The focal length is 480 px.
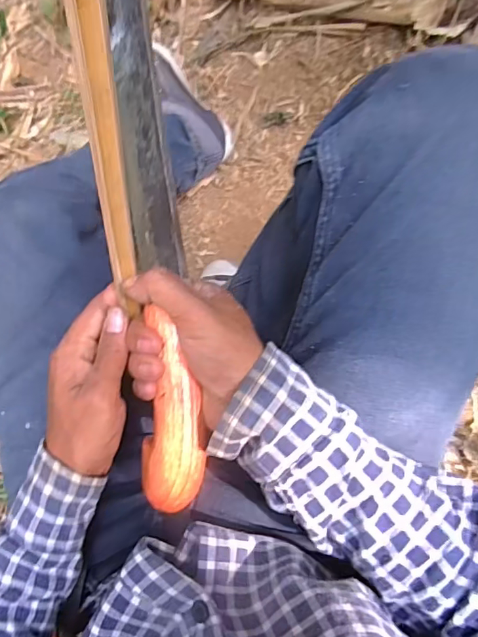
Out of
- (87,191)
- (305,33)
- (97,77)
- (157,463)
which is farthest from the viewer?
(305,33)

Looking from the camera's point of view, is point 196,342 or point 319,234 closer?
point 196,342

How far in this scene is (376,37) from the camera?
0.760 meters

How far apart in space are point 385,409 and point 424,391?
0.027 m

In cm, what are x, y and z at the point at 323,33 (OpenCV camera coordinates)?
(12.3, -42.8, 80.3)

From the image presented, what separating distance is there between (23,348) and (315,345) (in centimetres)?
26.2

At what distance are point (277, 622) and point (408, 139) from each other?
0.285m

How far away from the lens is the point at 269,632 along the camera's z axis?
0.891 feet

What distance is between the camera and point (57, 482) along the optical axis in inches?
11.41

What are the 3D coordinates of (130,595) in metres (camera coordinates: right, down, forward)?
(-0.071, 0.181, 0.293)

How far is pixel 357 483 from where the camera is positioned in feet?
0.962

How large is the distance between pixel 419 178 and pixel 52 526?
302 mm

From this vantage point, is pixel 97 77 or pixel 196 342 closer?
pixel 97 77

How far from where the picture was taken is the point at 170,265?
12.37 inches

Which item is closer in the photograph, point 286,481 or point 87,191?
point 286,481

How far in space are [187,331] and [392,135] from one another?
0.521 ft

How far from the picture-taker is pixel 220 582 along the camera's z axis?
30.0 centimetres

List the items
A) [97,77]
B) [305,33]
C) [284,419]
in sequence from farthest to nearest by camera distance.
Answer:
[305,33], [284,419], [97,77]

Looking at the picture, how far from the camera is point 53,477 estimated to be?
0.291 meters

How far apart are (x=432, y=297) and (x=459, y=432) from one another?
1.270ft

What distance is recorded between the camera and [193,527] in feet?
1.074

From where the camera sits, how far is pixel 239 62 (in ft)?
2.959

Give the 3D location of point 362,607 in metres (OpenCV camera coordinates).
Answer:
(0.068, 0.162, 0.264)
